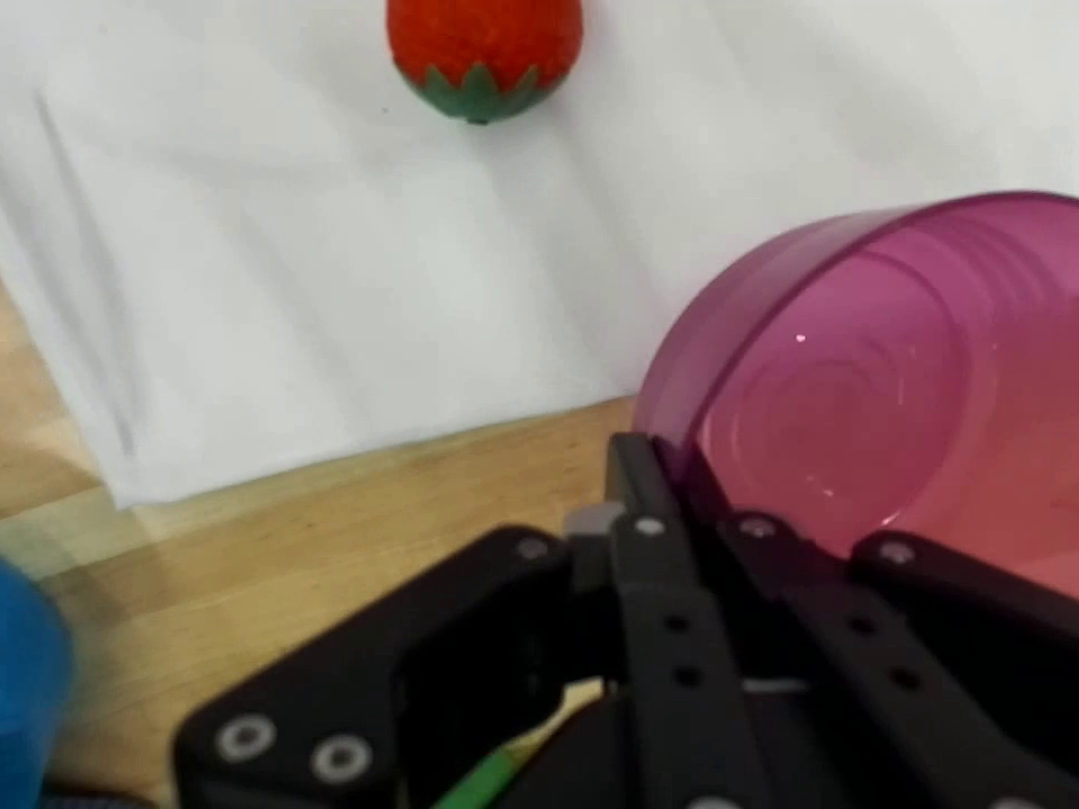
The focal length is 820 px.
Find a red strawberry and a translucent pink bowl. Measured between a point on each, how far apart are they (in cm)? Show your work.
Red strawberry: pixel (482, 52), depth ≈ 18.2 cm
Translucent pink bowl: pixel (927, 378), depth ≈ 20.3 cm
Gap in the image plane ≈ 13.0 cm
Depth gap = 20.3 - 18.2 = 2.1 cm
Straight-line distance = sqrt(gap in the image plane^2 + depth gap^2) = sqrt(13.0^2 + 2.1^2) = 13.2 cm
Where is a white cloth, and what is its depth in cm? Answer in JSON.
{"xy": [327, 273], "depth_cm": 24.4}
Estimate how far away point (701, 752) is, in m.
0.073
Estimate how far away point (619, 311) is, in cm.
24.6
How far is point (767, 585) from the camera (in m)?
0.111
